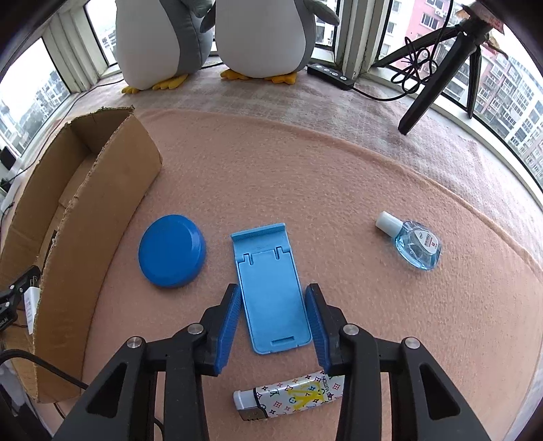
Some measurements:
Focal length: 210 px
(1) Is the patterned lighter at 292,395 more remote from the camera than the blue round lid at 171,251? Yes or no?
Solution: no
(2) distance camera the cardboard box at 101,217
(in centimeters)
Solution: The depth is 11.0cm.
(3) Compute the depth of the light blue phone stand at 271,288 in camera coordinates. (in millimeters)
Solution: Close to 123mm.
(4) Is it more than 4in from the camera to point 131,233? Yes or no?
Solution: yes
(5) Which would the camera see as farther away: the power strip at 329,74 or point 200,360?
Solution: The power strip at 329,74.
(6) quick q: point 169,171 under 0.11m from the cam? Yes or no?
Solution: no
